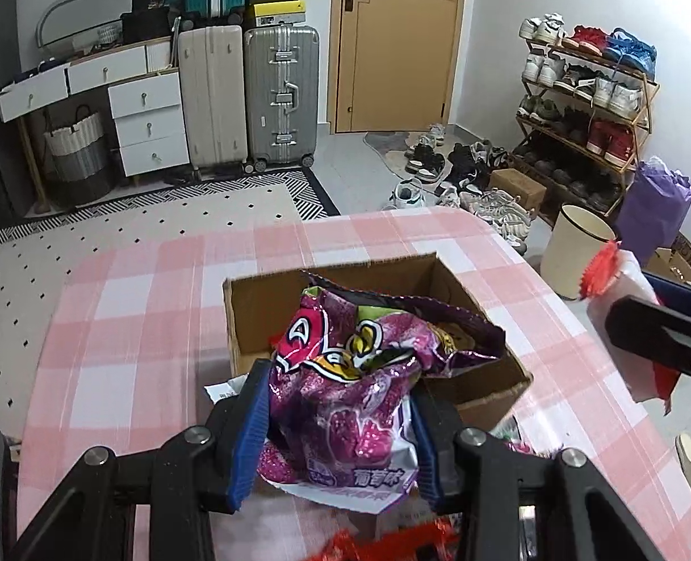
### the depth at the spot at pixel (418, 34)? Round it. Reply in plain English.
About 215cm from the camera.

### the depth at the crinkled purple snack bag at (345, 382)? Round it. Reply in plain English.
About 11cm from the camera.

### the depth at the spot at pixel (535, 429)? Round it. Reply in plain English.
About 35cm from the camera.

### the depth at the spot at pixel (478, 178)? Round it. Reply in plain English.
About 184cm from the camera.

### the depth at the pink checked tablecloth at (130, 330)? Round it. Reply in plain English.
About 41cm from the camera.

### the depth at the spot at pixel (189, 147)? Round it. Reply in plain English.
About 174cm from the camera.

